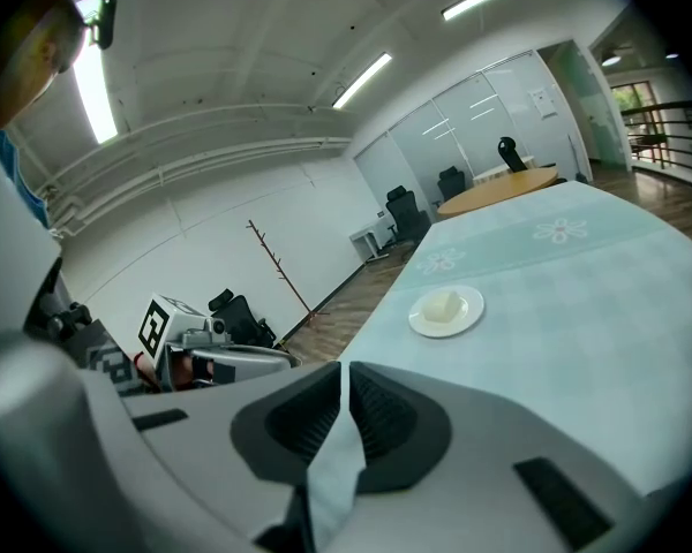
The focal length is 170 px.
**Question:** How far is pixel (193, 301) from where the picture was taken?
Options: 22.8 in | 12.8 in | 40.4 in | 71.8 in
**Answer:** 71.8 in

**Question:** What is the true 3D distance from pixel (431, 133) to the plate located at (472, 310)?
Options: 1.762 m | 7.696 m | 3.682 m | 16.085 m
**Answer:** 3.682 m

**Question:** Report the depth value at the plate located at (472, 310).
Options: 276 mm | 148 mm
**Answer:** 276 mm

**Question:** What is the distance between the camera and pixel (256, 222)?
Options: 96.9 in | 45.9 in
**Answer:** 96.9 in

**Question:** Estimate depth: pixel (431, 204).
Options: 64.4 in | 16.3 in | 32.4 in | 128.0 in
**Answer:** 128.0 in

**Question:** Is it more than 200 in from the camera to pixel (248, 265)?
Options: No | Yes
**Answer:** No

